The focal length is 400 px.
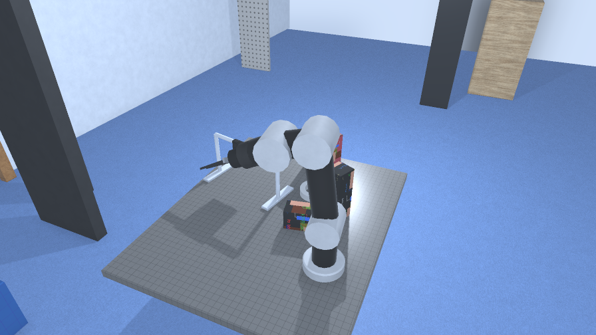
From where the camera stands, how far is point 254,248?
4.177ft

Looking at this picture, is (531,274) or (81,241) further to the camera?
(81,241)

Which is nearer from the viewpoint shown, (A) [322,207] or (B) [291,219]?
(A) [322,207]

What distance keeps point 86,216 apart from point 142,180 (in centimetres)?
61.7

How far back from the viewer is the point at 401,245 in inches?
86.48

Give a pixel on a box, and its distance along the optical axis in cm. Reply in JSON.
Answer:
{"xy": [297, 215], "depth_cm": 130.9}

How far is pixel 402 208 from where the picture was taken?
2.468m

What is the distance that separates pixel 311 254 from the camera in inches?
47.48

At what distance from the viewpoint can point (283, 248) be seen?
1272 mm

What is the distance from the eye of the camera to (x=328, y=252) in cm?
112.7

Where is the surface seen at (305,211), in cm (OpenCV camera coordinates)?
(2.5, 14.6, 131.2)

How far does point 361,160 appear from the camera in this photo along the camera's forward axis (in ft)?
9.613

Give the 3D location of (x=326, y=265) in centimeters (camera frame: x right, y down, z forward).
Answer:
(8.2, 28.6, 115.6)

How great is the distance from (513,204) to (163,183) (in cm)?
227.7

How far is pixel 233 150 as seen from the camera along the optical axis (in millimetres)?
1057

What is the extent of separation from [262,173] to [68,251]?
1.273 m

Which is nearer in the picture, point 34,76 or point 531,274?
point 34,76

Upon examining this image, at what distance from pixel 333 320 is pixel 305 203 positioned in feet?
1.360
